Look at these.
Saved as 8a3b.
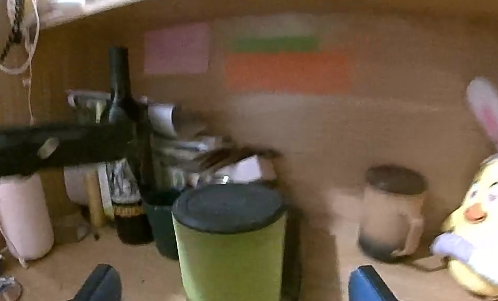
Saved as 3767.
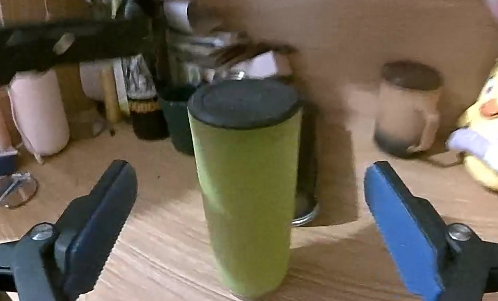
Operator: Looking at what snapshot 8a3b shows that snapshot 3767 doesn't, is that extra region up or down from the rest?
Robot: Up
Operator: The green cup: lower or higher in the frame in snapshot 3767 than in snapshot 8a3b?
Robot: Higher
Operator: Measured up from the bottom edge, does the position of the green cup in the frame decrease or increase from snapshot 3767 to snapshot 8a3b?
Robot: Decrease
